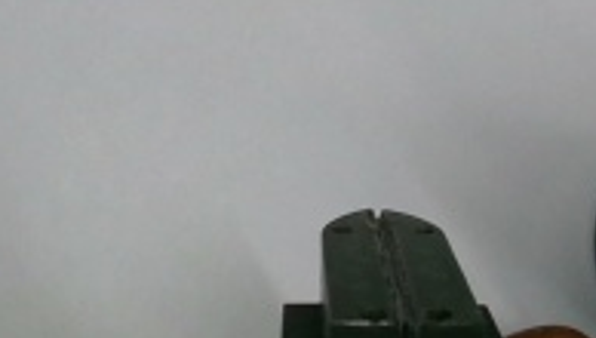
(1) Guess how far the spot at [370, 26] is from the lens.
Solution: 18.7 centimeters
(2) please estimate depth for the spot at [228, 182]
Solution: 15.6 centimeters
(3) 30 centimeters — is the spot at [41, 314] closer than that to the camera?
Solution: yes
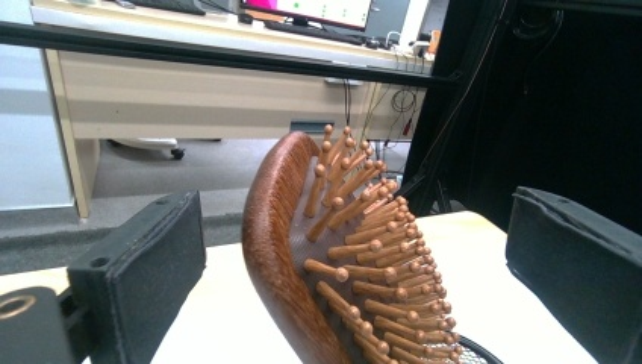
(4) Guess how far the spot at [389, 240] is from the lens.
Solution: 8.4 centimeters
(5) please estimate depth for the spot at [477, 304]
Solution: 35.5 centimeters
(6) 40 centimeters — is the spot at [74, 35] closer than that to the camera?
Solution: no
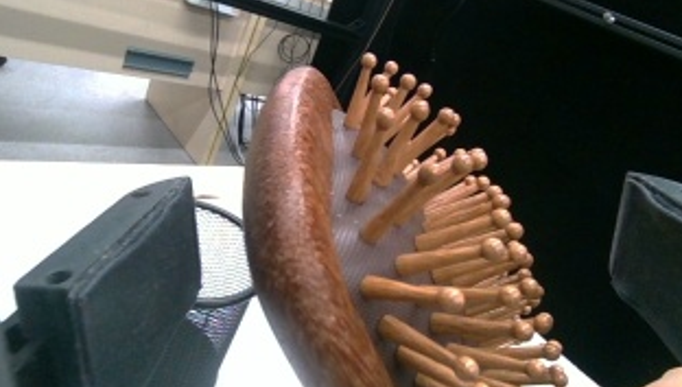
(7) Guess how far the spot at [186, 337] is from the lens.
Solution: 24.4 centimeters
(8) please estimate depth for the spot at [123, 55]
Solution: 139.9 centimeters
(9) 50 centimeters — is the spot at [621, 184] closer than that to the camera?
Solution: no
